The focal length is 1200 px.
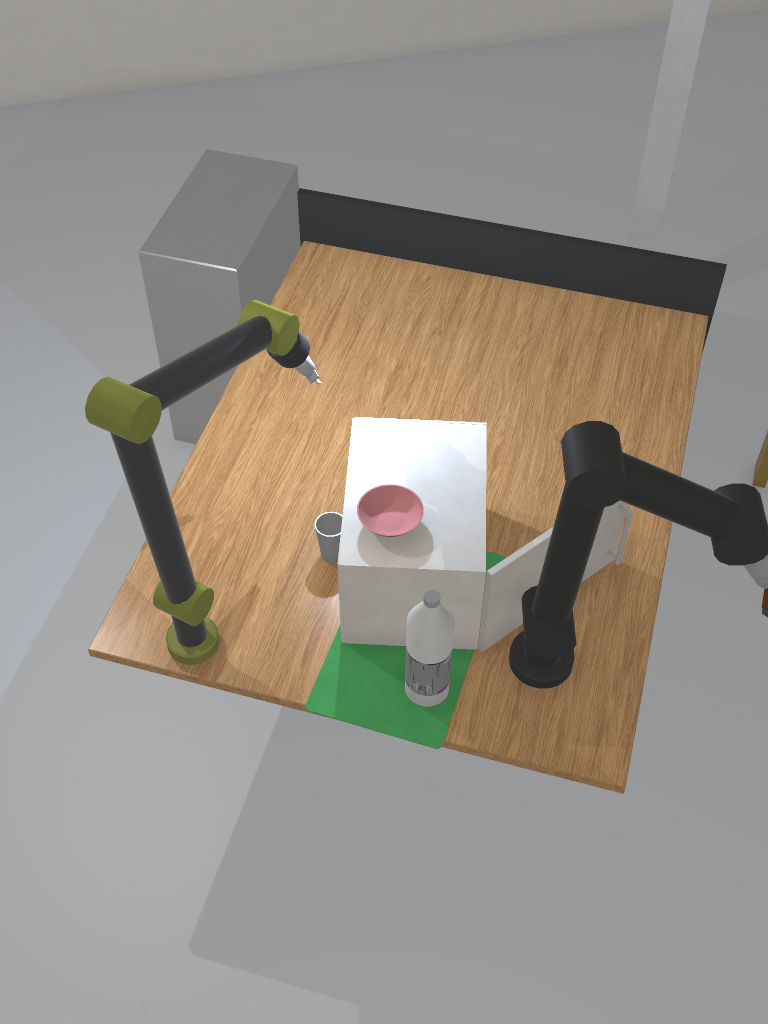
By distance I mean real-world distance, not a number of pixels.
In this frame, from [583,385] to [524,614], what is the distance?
32.71 inches

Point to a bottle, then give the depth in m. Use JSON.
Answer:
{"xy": [428, 651], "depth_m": 2.207}

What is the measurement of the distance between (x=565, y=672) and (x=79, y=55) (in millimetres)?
3554

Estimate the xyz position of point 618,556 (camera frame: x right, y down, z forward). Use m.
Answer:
(0.488, 0.093, 2.501)

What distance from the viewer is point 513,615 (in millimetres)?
2421

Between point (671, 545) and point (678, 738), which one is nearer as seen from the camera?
point (678, 738)

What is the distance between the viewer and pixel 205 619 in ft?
8.039

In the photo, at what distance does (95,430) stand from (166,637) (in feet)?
4.754

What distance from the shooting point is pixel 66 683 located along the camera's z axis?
3.131m

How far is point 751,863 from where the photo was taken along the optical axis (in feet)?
9.266

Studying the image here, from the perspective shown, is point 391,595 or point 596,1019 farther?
point 596,1019

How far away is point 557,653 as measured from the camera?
2.306 metres

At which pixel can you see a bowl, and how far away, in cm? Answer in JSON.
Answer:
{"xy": [390, 510], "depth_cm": 232.8}

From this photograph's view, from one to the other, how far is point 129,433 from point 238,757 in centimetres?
137.1

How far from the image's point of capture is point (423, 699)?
2.340m

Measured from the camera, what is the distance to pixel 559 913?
2.747 m

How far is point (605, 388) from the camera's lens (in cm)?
292.6

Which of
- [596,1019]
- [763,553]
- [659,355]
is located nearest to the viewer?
[763,553]

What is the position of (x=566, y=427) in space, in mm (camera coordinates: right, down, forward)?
(432, -200, 2843)
